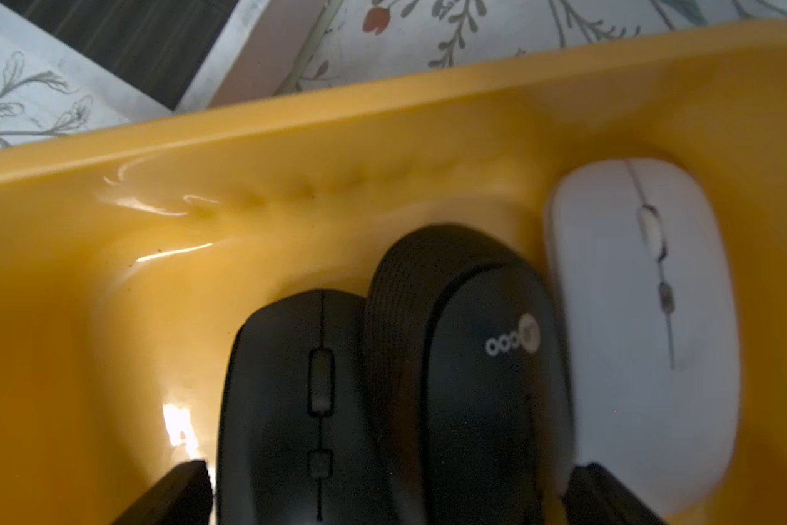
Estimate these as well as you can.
### Which way should I slide the crop box to centre the white mouse, right or left?
right

### If the arm jogs its gripper a bit to the right in the camera image, does that move it toward or away from the white mouse?
toward

